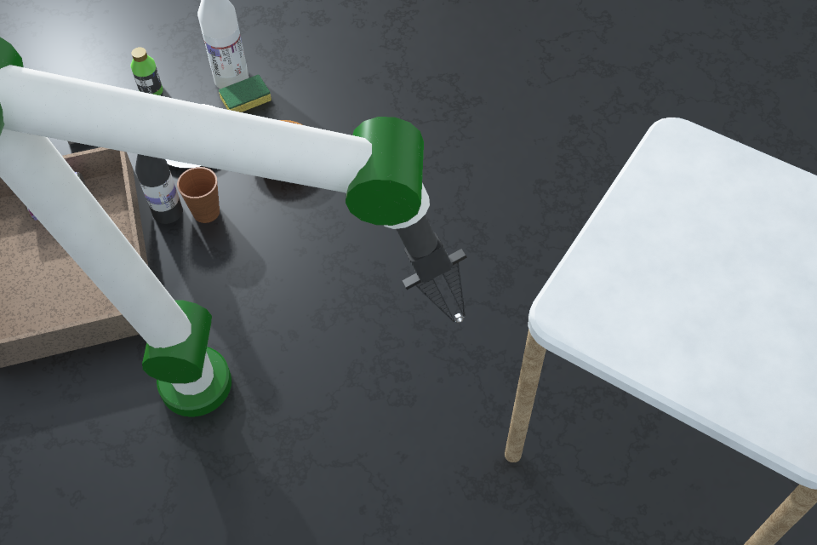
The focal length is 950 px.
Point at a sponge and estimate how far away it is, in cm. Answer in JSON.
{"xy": [245, 94], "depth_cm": 201.5}
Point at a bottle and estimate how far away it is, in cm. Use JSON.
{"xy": [158, 188], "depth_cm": 177.3}
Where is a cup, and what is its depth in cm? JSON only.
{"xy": [199, 187], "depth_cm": 185.6}
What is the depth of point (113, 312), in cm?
174.8
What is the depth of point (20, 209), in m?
1.881
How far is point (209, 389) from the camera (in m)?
1.624
